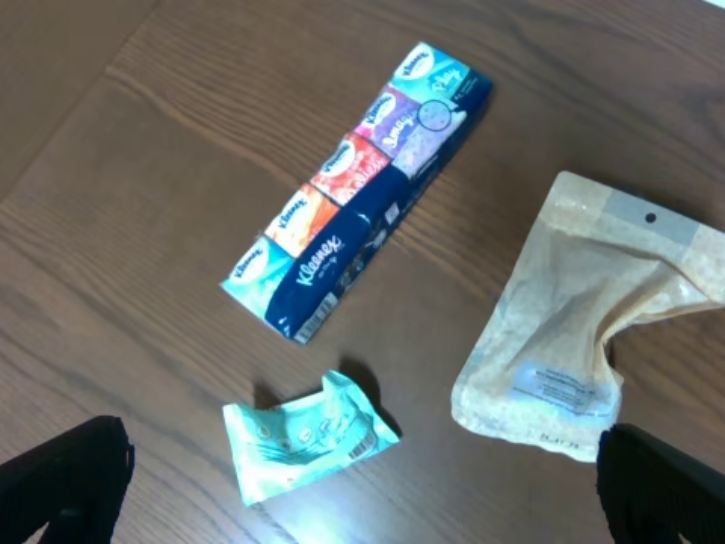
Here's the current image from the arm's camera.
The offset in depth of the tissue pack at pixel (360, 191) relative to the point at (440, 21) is -10 cm.
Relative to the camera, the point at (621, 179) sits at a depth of 43 cm.
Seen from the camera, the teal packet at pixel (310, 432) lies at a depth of 38 cm.
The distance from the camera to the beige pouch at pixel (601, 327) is 35 cm.
